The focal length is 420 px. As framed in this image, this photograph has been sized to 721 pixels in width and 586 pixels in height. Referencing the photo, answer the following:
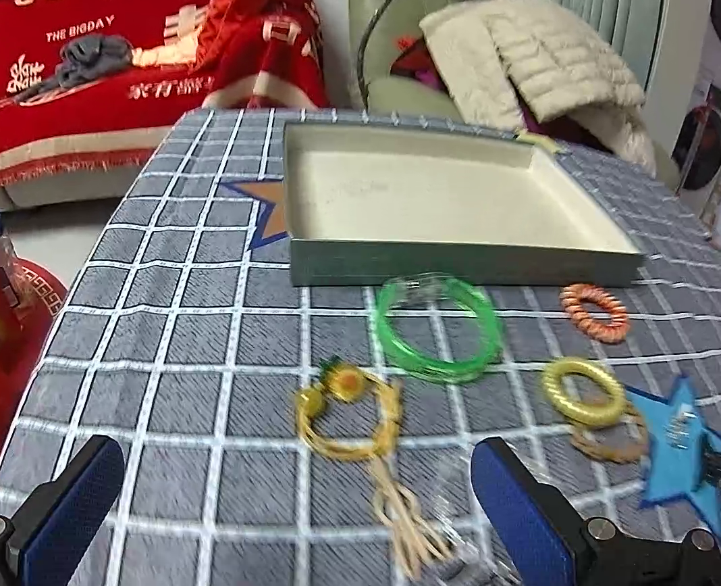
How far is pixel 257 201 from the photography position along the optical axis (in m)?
0.330

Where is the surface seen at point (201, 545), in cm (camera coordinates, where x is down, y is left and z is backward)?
(10.3, 6.1, -13.8)

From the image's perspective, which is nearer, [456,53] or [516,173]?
[516,173]

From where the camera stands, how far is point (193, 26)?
3.972 feet

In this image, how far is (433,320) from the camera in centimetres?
25.3

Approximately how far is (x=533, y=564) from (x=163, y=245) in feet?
0.941

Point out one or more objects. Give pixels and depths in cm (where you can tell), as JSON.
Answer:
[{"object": "empty grey tray", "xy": [460, 261], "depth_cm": 26.4}, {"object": "cream jacket", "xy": [514, 38], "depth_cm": 72.0}, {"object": "yellow tasselled bracelet", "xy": [349, 413]}, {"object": "yellow coil ring", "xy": [583, 392]}, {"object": "green bangle", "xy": [439, 328]}, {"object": "red-covered sofa", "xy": [102, 59], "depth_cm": 101.6}]

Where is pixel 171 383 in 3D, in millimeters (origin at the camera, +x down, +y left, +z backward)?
(46, 96, -194)

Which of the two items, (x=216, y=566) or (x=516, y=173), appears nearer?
(x=216, y=566)

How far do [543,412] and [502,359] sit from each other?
0.041 metres

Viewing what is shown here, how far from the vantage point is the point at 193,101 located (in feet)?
3.015

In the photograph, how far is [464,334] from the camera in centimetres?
24.8

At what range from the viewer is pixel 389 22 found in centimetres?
111.0

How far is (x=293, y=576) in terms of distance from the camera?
0.135 meters

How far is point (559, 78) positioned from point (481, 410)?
74.9 cm

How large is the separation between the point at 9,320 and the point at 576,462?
0.609 meters

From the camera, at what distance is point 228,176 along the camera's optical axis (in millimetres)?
358

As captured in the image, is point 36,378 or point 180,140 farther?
point 180,140
